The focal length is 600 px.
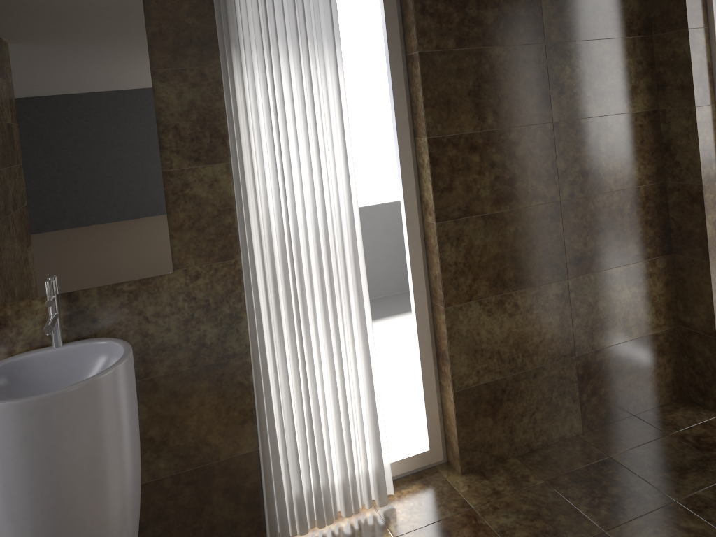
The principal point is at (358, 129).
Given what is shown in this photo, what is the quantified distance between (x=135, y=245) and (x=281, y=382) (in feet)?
2.40

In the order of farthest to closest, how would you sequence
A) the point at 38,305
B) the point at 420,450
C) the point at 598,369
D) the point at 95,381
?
the point at 598,369, the point at 420,450, the point at 38,305, the point at 95,381

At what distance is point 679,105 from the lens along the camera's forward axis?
2.84 m

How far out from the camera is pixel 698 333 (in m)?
2.87

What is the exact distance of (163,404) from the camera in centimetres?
213

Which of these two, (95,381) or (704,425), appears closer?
(95,381)

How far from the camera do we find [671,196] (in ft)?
9.62

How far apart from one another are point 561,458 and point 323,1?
2.16m

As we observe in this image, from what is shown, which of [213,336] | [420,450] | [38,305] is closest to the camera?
[38,305]

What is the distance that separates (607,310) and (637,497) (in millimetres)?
768

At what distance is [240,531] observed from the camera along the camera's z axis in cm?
221

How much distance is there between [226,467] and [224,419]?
0.18 m

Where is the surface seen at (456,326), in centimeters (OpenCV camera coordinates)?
(41, 83, 254)

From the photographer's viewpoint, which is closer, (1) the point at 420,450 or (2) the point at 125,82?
(2) the point at 125,82

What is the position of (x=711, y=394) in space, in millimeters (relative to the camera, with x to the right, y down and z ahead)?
(1661, 1246, 2840)

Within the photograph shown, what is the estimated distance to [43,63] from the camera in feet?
6.57

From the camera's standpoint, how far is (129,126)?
2.09 meters

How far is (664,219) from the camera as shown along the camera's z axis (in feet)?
9.66

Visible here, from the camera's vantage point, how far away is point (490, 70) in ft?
8.57

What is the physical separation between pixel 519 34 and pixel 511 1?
0.15 m

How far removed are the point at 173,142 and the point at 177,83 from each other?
213 millimetres

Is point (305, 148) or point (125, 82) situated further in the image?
point (305, 148)

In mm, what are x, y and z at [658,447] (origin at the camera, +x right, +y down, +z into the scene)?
(1288, 1362, 2592)
